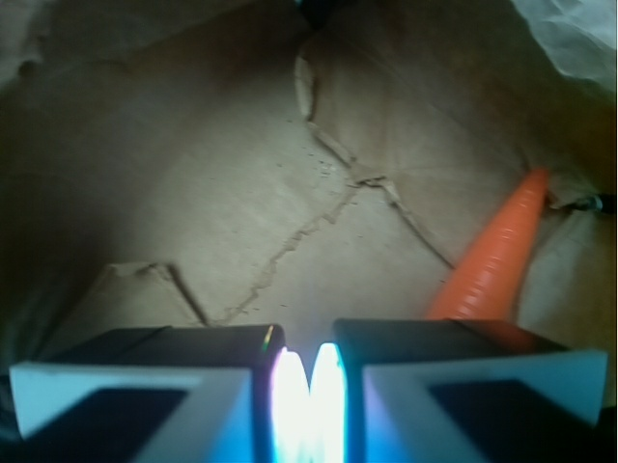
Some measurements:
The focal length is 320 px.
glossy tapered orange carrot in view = true
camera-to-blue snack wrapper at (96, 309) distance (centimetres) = no blue snack wrapper visible
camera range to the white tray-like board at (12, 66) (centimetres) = no white tray-like board in this image
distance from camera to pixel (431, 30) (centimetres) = 13.7
